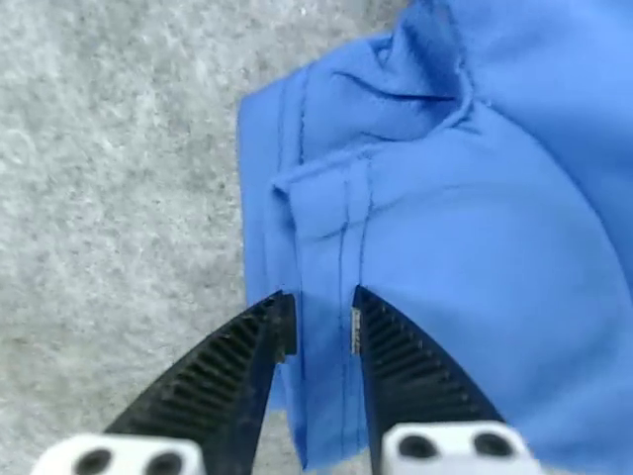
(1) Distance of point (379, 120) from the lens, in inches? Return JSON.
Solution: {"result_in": 4.4}
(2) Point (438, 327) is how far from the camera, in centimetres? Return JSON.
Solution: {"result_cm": 13.0}
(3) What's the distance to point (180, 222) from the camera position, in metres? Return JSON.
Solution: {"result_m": 0.126}
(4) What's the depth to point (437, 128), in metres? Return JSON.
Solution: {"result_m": 0.113}
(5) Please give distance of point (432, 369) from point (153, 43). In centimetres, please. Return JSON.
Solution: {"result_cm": 9.6}
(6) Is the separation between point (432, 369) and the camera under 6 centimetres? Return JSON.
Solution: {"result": false}
